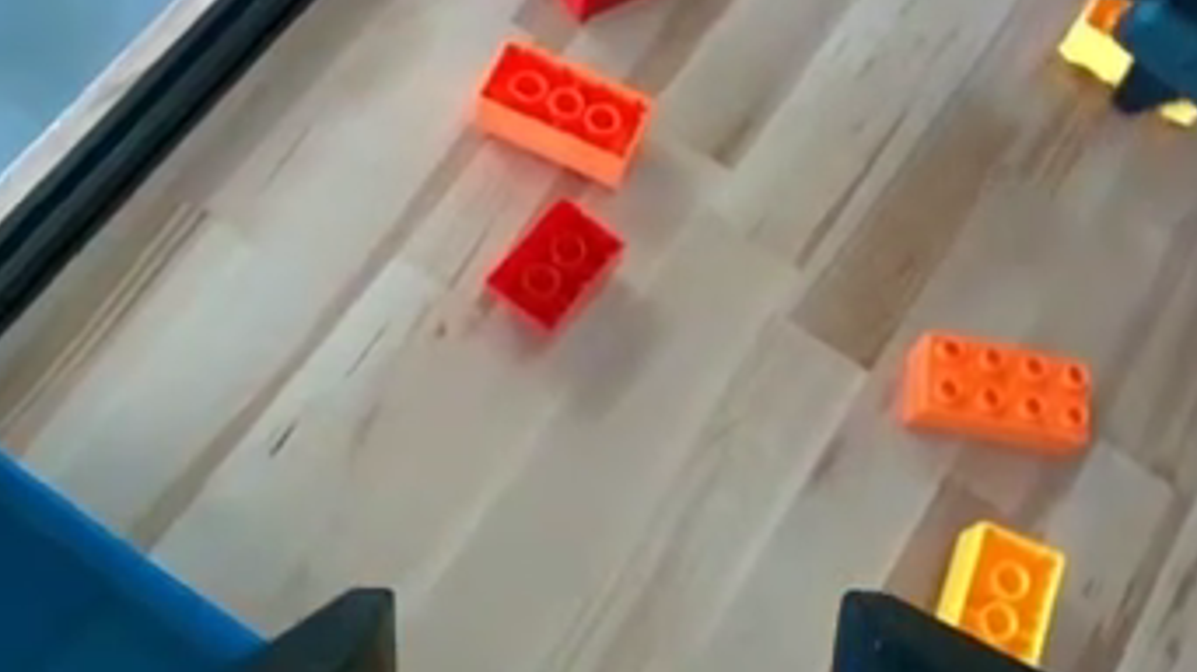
Carrying the long orange block located at (561, 110) to the yellow-orange block located at (1002, 579) means a horizontal move to the right in the frame.
Vertical direction in the photo, the long orange block located at (561, 110) to the small red block located at (551, 271): down.
From the yellow block located at (1079, 50), the spot where the yellow-orange block located at (1002, 579) is lies, in the camera's frame, 3 inches to the left, 9 inches down and 4 inches back.
direction to move the yellow-orange block located at (1002, 579) to reach the small red block located at (551, 271), left or right: left
